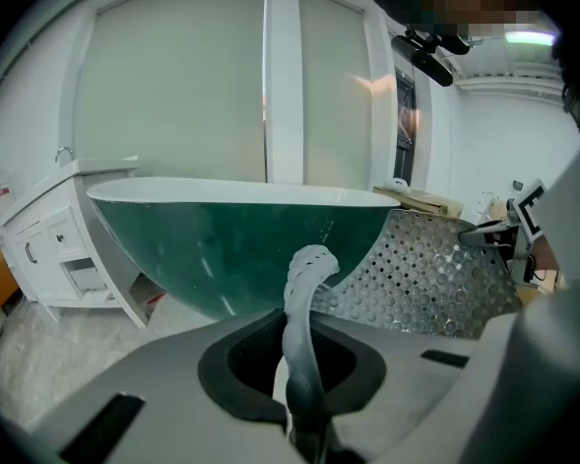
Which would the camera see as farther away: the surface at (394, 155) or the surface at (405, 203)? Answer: Of the surface at (394, 155) and the surface at (405, 203), the one with the larger depth is the surface at (394, 155).
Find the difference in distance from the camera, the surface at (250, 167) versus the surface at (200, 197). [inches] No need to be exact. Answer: The extra depth of the surface at (250, 167) over the surface at (200, 197) is 12 in.
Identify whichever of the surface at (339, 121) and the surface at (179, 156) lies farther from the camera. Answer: Comparing the surface at (179, 156) and the surface at (339, 121), the more distant object is the surface at (339, 121).
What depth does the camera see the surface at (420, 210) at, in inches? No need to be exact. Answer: The surface at (420, 210) sits 24 in from the camera.
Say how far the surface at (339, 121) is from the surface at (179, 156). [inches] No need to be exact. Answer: A string stretched from the surface at (339, 121) to the surface at (179, 156) would measure 49 in.
